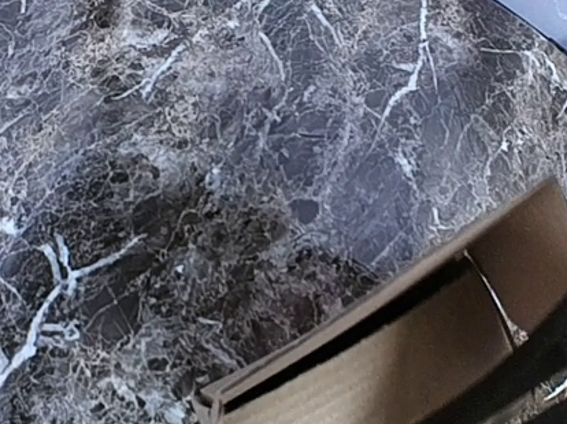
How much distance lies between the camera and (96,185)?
0.813 feet

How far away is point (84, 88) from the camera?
26.5 centimetres

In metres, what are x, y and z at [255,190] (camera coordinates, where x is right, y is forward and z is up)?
(-0.016, 0.269, 0.012)

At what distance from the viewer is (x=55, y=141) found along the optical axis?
250 mm

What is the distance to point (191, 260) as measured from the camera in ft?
0.81

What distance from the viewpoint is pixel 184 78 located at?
0.927 ft

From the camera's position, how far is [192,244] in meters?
0.25

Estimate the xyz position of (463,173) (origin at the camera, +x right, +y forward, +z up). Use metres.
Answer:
(0.125, 0.309, 0.026)

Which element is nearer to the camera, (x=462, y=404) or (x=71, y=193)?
(x=462, y=404)

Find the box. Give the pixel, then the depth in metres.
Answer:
[359, 417], 0.137 metres

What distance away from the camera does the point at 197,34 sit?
296 mm

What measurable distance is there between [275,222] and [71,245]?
4.48 inches

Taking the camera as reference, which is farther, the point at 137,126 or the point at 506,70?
the point at 506,70

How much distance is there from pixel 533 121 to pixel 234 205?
0.847 feet

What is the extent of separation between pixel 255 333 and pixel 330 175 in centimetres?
10.4

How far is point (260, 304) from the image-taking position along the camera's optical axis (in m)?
0.25

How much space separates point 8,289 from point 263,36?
0.750 feet

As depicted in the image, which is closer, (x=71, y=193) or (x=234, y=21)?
(x=71, y=193)
